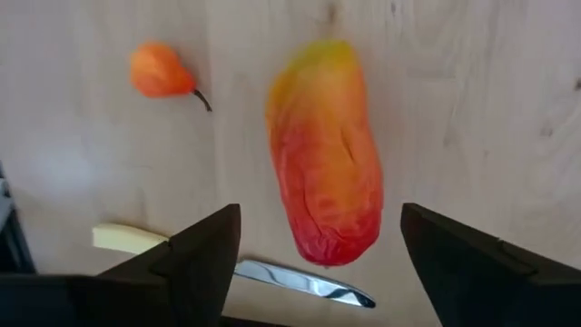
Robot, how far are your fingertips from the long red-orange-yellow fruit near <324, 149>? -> 0.035 m
